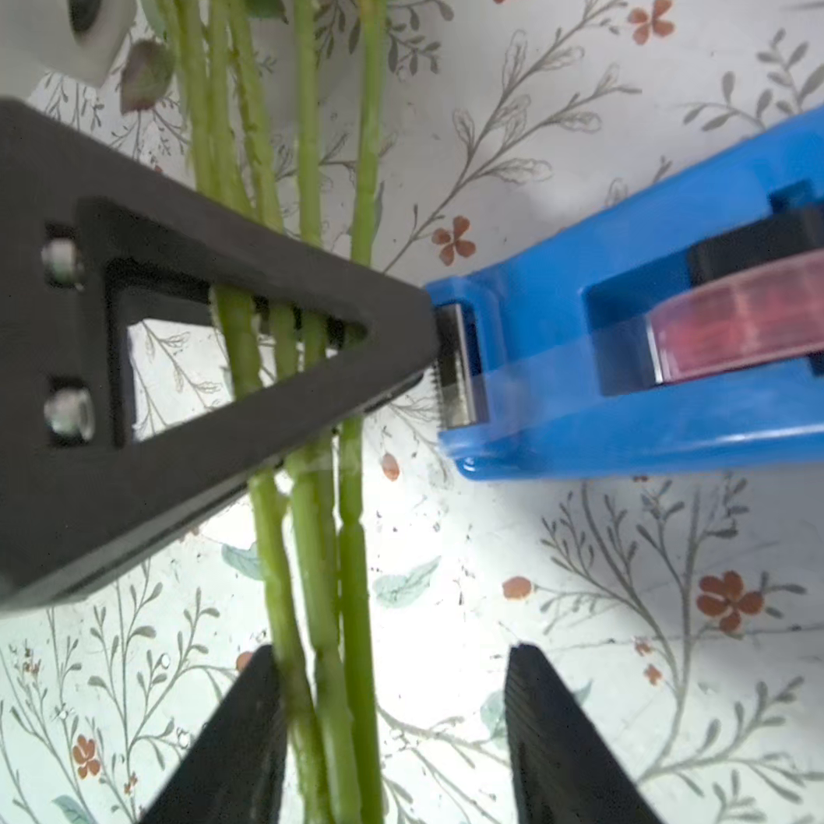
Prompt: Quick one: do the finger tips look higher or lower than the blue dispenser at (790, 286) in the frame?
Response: lower

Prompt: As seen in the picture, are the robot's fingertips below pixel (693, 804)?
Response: no

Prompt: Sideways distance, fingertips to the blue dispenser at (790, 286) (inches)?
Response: right 2.4

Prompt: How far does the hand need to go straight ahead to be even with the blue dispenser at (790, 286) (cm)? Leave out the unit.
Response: 1.7

